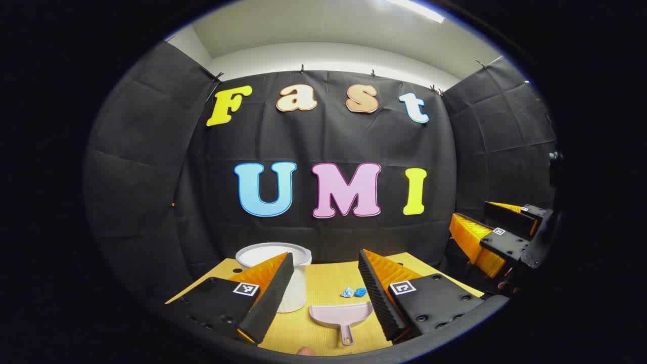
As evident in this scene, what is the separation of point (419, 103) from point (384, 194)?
632 mm

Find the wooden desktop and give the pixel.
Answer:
[323, 282]

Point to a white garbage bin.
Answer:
(292, 290)

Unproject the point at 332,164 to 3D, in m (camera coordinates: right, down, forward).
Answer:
(0.042, -0.109, 0.724)

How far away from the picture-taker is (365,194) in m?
0.720

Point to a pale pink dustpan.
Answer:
(341,314)

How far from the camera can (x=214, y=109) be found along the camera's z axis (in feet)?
2.280

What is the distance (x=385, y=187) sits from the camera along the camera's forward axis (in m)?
0.729

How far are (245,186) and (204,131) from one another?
1.575 ft

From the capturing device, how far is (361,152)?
72.3cm

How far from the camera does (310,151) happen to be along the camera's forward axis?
0.722 m

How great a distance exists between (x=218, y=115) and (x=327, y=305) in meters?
1.146

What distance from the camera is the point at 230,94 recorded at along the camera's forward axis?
70.1cm

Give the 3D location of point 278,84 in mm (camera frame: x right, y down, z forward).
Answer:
(-252, -645, 716)

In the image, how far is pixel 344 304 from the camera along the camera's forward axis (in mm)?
423

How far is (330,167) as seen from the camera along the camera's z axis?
0.723 metres

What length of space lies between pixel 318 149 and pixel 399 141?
1.340 feet
